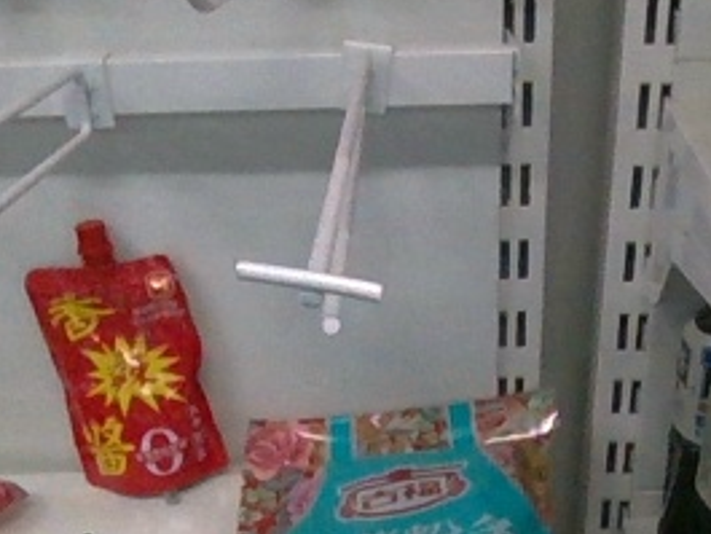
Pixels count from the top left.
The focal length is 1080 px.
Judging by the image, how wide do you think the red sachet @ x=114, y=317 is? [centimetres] 8.7 centimetres, roughly.
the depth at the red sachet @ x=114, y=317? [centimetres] The camera is 64.9 centimetres from the red sachet @ x=114, y=317.
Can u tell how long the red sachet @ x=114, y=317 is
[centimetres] I'd guess 17.8 centimetres.
